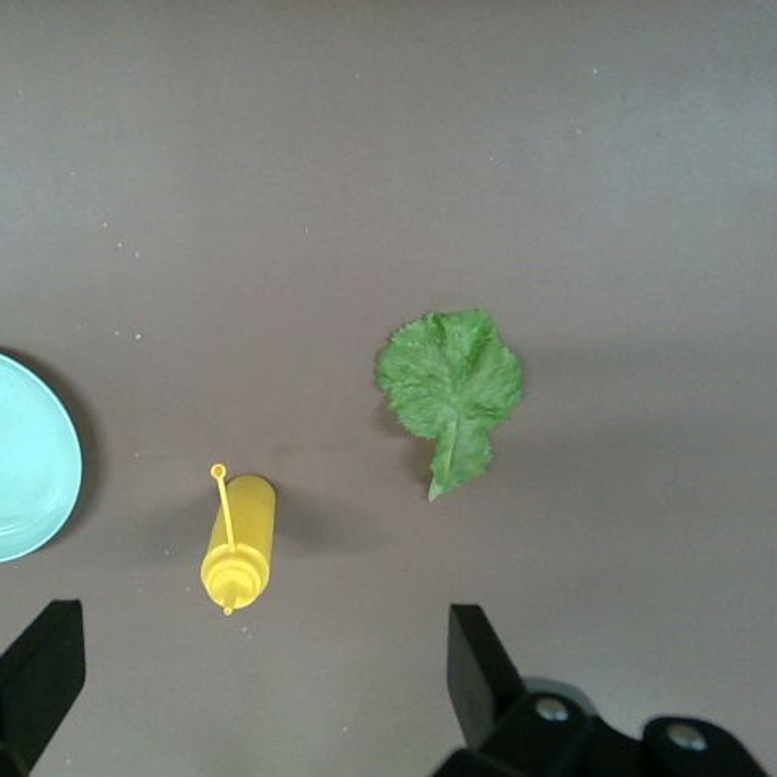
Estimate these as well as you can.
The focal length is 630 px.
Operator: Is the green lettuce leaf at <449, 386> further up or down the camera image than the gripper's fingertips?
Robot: up
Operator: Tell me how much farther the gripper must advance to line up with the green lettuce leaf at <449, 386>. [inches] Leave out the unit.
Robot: 14.9
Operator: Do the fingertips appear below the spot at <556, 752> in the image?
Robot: no
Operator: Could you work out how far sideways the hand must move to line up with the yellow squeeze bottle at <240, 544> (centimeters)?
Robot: left 3.8
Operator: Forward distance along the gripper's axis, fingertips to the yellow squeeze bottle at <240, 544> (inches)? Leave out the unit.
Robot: 10.5
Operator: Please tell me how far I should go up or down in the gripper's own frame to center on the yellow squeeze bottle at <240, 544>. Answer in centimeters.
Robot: down 7.8
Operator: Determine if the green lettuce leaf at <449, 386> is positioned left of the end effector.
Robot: no
